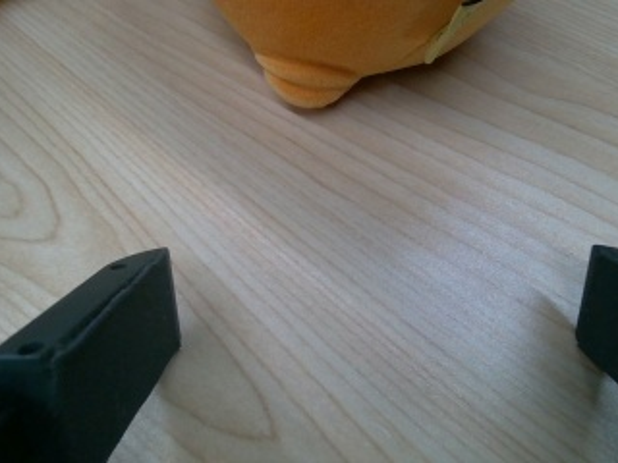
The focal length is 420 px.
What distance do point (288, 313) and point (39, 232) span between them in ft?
0.23

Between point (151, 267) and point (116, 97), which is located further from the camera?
point (116, 97)

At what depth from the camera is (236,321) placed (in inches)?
3.97

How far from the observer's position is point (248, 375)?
9.5cm

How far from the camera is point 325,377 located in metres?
0.09

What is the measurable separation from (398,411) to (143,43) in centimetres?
14.2

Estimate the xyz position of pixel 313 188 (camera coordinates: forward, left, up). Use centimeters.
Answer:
(11.7, -0.2, 1.2)

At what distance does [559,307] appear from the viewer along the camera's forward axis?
0.315 feet

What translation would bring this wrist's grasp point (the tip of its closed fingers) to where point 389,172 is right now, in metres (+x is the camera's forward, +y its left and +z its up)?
(0.006, -0.006, 0.023)

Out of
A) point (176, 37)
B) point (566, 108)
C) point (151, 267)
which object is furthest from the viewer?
point (176, 37)

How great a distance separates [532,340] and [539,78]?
87 mm

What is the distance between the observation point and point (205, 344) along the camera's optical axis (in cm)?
9.9

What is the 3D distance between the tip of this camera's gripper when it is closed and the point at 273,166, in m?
0.04

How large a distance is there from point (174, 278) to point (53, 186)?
4.8cm

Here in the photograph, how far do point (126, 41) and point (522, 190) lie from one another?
0.14m

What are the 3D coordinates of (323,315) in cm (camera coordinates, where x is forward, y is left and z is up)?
(10.0, -0.4, -2.0)

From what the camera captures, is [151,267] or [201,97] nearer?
[151,267]

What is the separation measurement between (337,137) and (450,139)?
3.4 centimetres

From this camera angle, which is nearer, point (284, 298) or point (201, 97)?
point (284, 298)

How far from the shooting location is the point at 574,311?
95 mm

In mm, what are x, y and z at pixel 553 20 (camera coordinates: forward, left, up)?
(142, -87, 75)

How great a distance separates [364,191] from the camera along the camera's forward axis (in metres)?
0.12

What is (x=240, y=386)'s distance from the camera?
9.4 cm

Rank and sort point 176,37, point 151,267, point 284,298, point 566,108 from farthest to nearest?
1. point 176,37
2. point 566,108
3. point 284,298
4. point 151,267

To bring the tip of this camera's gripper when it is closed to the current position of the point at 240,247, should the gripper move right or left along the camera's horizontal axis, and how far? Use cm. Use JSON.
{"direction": "left", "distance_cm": 3.4}

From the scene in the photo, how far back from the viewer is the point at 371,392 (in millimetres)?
91

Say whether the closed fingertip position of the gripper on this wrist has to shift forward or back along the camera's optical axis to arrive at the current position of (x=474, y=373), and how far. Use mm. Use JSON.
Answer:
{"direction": "back", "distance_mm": 20}
